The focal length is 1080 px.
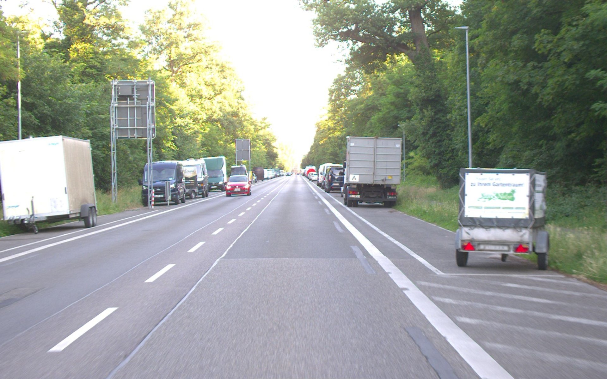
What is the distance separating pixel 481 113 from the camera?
5279cm

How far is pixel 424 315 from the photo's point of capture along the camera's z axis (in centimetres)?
1205

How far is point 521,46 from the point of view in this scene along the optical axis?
115ft

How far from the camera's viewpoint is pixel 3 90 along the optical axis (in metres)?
50.0

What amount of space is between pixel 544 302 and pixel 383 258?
641 cm

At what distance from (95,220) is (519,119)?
60.9 feet

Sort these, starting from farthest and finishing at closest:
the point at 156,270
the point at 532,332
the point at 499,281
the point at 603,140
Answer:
the point at 603,140 > the point at 156,270 > the point at 499,281 > the point at 532,332

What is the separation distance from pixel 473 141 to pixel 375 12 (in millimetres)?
14027

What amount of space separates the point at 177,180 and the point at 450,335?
47.0 m

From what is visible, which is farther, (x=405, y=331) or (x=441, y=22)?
(x=441, y=22)

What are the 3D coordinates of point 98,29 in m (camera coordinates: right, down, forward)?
(-14.82, -11.35, 78.95)

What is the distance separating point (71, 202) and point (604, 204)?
656 inches

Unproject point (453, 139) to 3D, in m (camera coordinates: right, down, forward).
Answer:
(9.72, -2.96, 69.21)

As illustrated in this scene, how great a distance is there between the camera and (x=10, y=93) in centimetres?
4952

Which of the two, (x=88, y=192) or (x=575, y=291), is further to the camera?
(x=88, y=192)

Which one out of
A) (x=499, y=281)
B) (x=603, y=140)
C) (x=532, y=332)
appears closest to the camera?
(x=532, y=332)

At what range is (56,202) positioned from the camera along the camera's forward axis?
3203 centimetres

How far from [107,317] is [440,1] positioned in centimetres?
6017

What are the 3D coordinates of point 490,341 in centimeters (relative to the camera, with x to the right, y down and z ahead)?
(178, 146, 1018)

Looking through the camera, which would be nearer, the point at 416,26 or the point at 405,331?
the point at 405,331

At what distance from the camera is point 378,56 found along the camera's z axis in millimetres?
73162

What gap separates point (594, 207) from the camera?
35154mm

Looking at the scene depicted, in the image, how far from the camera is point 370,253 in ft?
68.4
